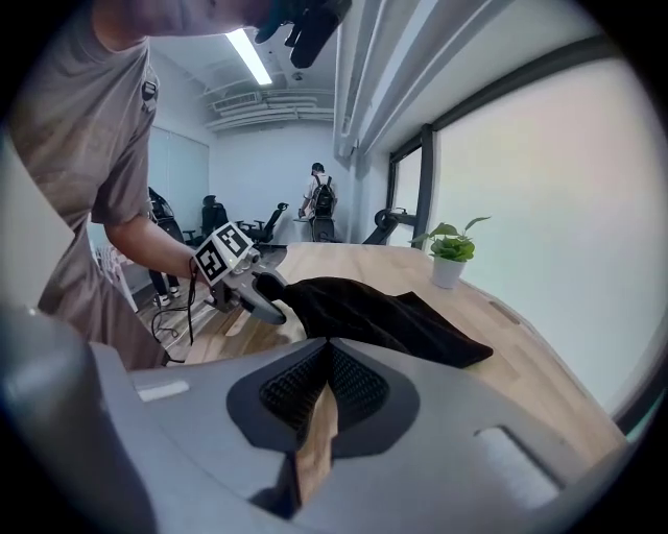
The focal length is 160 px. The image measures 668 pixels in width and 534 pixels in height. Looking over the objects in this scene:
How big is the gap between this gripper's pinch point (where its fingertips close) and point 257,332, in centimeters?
21.3

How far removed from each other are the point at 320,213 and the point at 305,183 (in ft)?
3.99

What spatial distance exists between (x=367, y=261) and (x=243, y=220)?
3427mm

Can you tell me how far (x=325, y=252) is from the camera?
2.511 ft

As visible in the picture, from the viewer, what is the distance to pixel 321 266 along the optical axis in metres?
0.59

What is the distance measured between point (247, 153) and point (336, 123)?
7.493 ft

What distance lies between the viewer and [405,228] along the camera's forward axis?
1.67 meters

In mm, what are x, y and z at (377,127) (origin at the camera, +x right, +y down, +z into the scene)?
(542, -1643, 1537)

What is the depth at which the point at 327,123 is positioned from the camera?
253.6 centimetres

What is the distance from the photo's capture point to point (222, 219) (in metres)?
3.01

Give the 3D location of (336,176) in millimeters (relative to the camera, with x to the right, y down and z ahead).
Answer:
(73, -1685, 2877)

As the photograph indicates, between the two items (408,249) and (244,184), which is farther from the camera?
(244,184)

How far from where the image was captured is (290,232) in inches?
128.04

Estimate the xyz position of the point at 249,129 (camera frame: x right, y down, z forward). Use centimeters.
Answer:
(-178.3, -285.3, 255.1)

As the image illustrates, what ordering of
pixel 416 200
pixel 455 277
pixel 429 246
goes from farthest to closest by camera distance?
pixel 416 200 > pixel 429 246 > pixel 455 277

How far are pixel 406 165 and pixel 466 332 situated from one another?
76.71 inches

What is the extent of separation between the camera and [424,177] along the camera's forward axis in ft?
3.82

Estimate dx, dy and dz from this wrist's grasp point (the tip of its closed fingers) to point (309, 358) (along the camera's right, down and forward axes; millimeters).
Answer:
(-7, 3, -24)

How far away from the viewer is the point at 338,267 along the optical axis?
0.59 meters

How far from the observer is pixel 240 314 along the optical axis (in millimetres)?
297

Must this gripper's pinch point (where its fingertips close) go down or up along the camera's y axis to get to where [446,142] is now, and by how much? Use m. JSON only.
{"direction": "up", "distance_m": 1.016}

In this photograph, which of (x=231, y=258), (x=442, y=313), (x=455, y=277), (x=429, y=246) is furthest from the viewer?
(x=429, y=246)

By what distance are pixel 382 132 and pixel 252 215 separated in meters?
2.91

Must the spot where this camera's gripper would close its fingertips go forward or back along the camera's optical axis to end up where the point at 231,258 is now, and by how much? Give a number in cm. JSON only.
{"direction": "forward", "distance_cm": 10.7}

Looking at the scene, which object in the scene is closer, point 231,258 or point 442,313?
point 231,258

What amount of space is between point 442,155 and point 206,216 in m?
4.15

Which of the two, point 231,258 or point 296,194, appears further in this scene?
point 296,194
